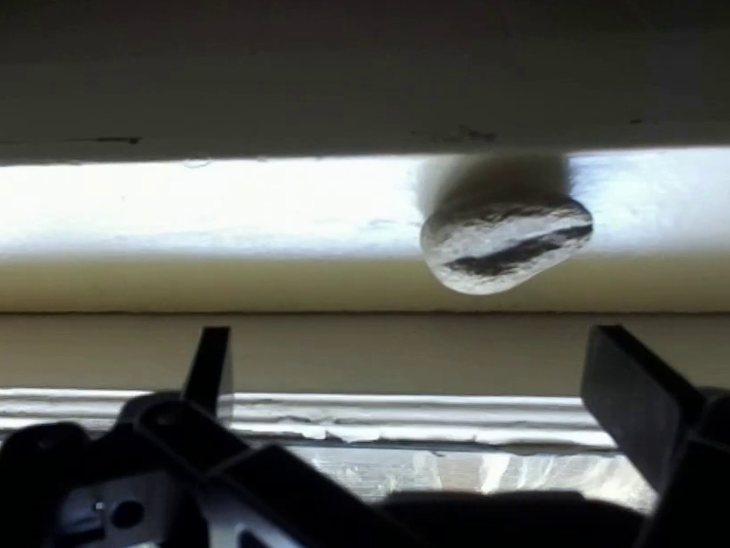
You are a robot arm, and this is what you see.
Camera-to-stone @ [505, 246] range?
=> 25 centimetres
What distance separates the stone @ [505, 246] from the windowsill @ [70, 225]?
=> 18 centimetres
distance from camera to the windowsill @ [70, 225]?
=> 27 centimetres
Who is nearer to the camera, pixel [101, 163] or pixel [573, 279]?
=> pixel [101, 163]
